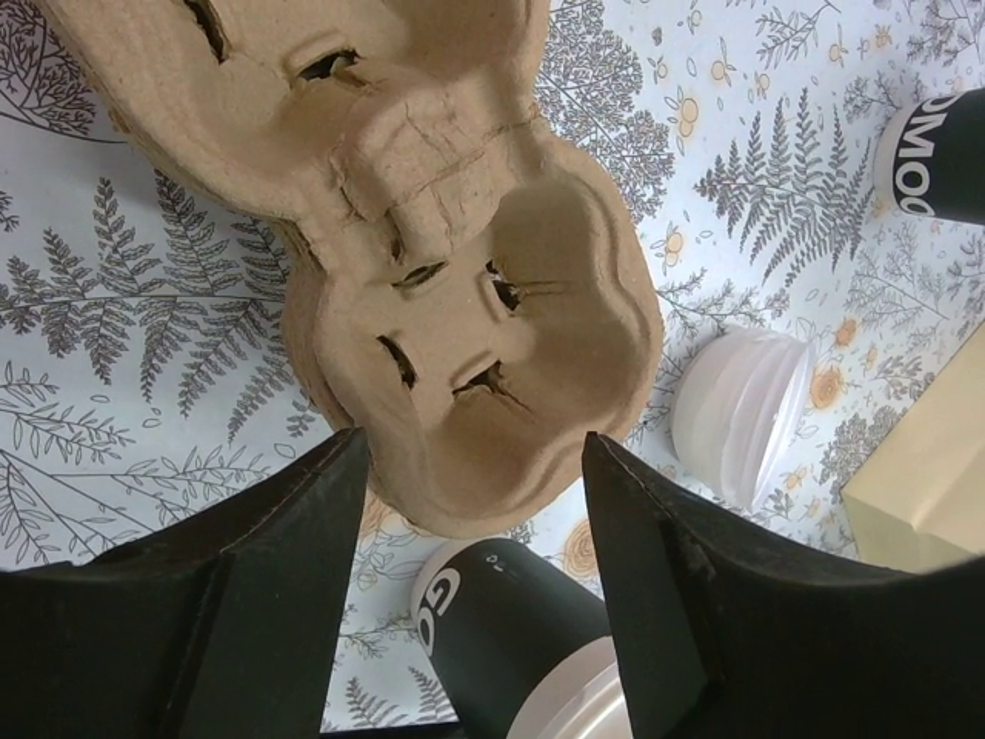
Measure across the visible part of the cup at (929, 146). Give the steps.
Actual size ~ 6.6 cm
Edges: (929, 99), (929, 216)
Apparent size = 216 - 99 = 117 px
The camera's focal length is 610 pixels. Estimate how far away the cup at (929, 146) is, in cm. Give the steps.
Depth = focal length * actual size / apparent size = 610 * 6.6 / 117 = 34.4 cm
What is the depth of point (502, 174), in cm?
16.3
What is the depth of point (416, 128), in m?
0.144
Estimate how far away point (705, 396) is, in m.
0.297
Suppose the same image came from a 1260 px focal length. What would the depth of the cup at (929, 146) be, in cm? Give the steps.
Depth = focal length * actual size / apparent size = 1260 * 6.6 / 117 = 71.1 cm
